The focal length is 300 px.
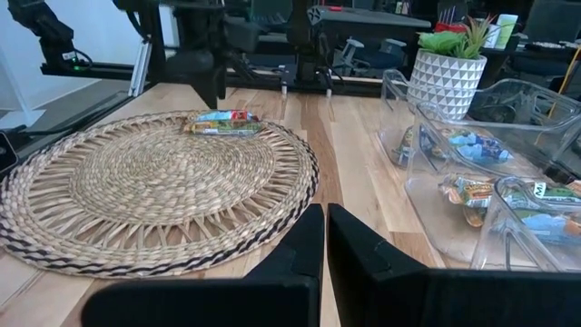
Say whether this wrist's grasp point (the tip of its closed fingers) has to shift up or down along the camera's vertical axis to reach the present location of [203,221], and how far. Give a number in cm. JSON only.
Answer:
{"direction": "down", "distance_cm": 3.9}

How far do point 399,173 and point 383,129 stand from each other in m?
0.14

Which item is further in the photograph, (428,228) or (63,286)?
(428,228)

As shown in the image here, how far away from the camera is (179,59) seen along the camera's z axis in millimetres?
382

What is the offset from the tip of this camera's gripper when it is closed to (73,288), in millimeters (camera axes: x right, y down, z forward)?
(-184, 80, 124)

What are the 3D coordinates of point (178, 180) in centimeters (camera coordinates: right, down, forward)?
(-13.8, 1.9, 36.2)

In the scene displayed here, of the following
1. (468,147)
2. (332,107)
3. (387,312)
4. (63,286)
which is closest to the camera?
(387,312)

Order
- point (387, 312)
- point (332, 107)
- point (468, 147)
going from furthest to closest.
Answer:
1. point (332, 107)
2. point (468, 147)
3. point (387, 312)

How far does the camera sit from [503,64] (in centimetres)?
219.5

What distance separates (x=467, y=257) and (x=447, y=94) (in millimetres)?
398

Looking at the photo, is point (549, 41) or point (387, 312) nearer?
point (387, 312)

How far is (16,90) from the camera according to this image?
6.909 feet

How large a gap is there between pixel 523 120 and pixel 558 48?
2.65 metres

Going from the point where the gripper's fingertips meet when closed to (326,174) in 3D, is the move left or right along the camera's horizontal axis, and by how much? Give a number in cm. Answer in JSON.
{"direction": "right", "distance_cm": 3.7}

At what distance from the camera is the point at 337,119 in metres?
0.59

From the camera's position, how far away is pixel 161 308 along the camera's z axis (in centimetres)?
3.6

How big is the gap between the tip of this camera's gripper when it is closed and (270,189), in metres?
0.25

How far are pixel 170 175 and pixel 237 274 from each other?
0.17 meters

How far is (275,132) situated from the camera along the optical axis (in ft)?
1.63

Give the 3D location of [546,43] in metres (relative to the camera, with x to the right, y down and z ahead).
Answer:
(2.134, -1.021, 2.458)

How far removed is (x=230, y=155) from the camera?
0.42 m

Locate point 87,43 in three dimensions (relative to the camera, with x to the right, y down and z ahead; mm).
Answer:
(-1740, -1039, 2499)

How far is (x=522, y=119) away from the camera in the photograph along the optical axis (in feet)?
1.75

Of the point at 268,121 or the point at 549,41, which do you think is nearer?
the point at 268,121

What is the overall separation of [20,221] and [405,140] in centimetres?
45.8

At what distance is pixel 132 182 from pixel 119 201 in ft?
0.12

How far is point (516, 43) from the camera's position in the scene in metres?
2.11
